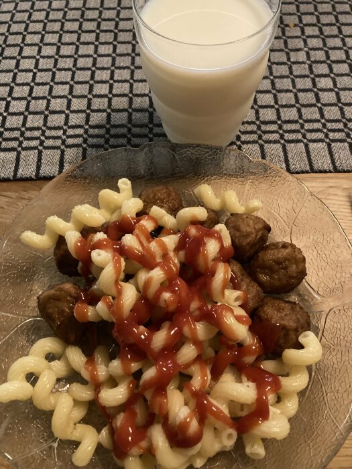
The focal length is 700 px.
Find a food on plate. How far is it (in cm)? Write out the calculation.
Location: (62, 311)
Endpoints: (53, 287), (74, 344)
Span in the image = √((74 - 53)² + (344 - 287)²) = 61 px
True span ≈ 3.3 cm
Depth = focal length · true span / span in the image = 700 · 3.3 / 61 = 37.9 cm
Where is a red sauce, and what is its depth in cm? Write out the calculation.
Location: (180, 320)
Endpoints: (145, 216), (200, 439)
Span in the image = √((200 - 145)² + (439 - 216)²) = 230 px
True span ≈ 11.8 cm
Depth = focal length · true span / span in the image = 700 · 11.8 / 230 = 35.9 cm
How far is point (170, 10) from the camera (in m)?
0.434
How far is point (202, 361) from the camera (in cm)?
36.2
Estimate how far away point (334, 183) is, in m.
0.466
